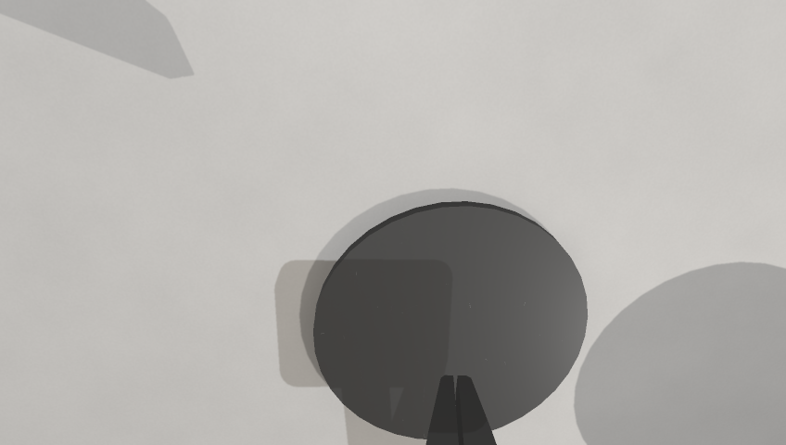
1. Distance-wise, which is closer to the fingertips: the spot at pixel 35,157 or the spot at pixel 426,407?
spot at pixel 426,407
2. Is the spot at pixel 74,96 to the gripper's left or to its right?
left
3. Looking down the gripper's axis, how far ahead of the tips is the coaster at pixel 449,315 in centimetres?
4.5
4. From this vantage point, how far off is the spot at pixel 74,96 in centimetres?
15.0
